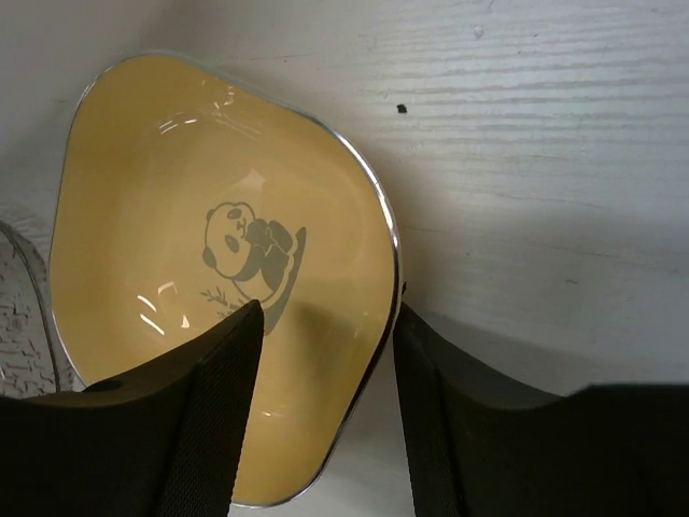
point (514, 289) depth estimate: 0.13 meters.
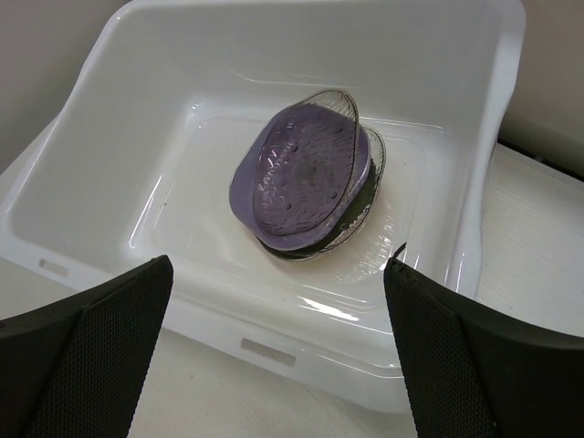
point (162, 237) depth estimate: 0.46 meters.
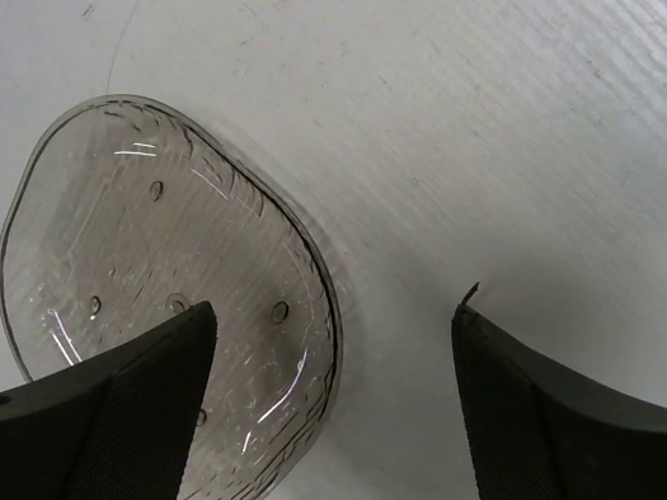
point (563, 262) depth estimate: 0.13 meters.
